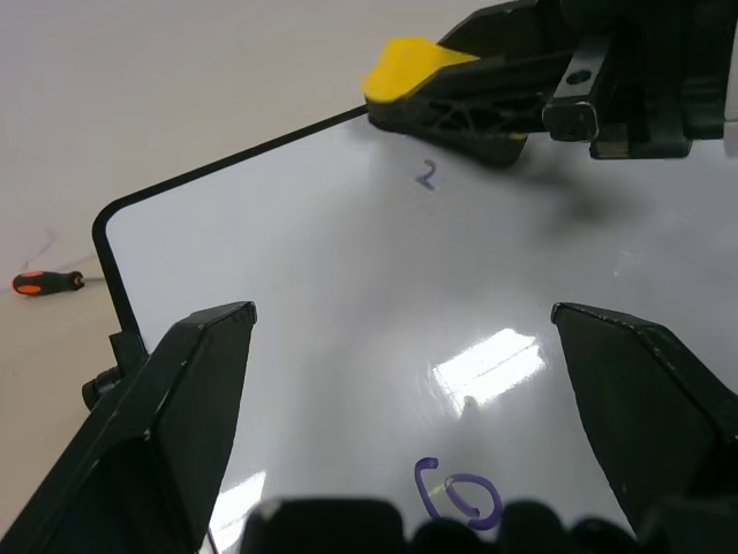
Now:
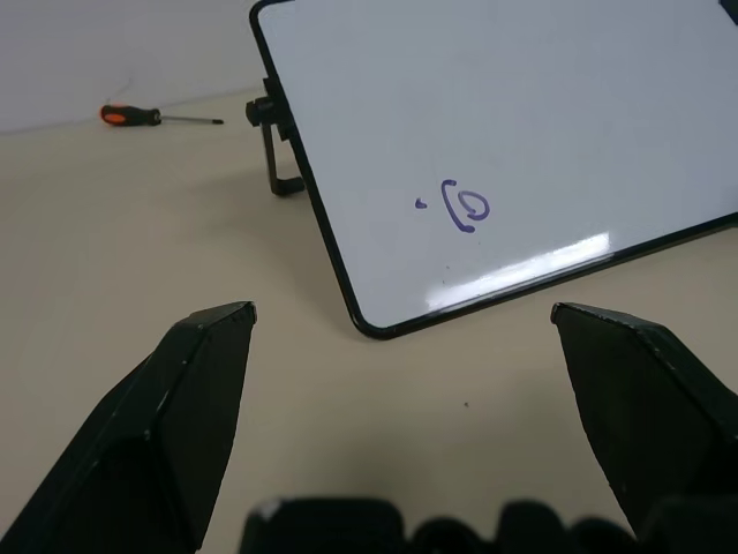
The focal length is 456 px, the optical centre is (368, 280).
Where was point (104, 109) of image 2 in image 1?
[16, 280]
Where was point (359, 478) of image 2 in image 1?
out of view
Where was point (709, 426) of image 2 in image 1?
on the gripper
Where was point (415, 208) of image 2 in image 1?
hidden
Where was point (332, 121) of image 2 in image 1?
hidden
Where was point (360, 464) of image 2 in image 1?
out of view
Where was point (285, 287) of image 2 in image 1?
out of view
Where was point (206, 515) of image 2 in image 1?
on the gripper
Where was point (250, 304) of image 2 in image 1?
on the gripper
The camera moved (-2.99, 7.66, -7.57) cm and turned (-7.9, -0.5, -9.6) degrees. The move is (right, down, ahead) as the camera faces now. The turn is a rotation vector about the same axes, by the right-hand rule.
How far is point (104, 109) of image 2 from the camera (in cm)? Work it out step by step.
Same point in image 1: (16, 280)
Lens distortion: small
Corrected for the turn = (16, 280) rotated by (7.9, 0.5, 9.6) degrees = (26, 158)
Shift in x = 26 − 104 = -78 px
Pixels from centre = 26 − 368 = -342 px
Depth = (focal length × move right − pixels from centre × move ahead) / shift = (456 × (-2.99) − (-342) × (-7.57)) / (-78) = (-1363.44 − 2588.94) / (-78) = -3952.38 / (-78) = 50.7 cm
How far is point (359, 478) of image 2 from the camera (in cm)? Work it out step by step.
Same point in image 1: out of view, so can't triangulate
Estimated depth ≈ 14.8 cm
